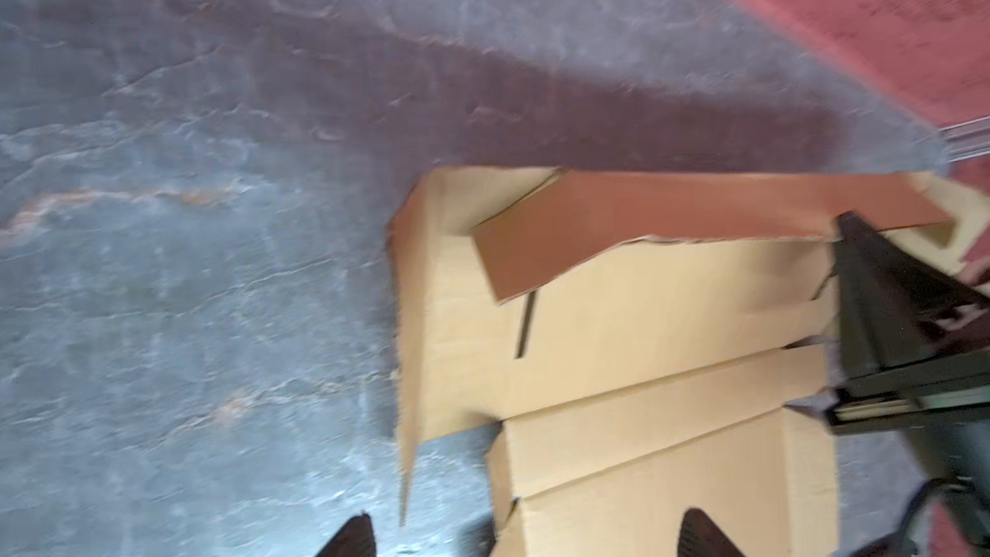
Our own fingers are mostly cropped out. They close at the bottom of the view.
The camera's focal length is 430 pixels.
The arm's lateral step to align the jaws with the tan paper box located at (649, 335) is eighty-three millimetres to the right.
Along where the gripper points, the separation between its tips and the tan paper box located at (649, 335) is one hundred eighty-five millimetres.
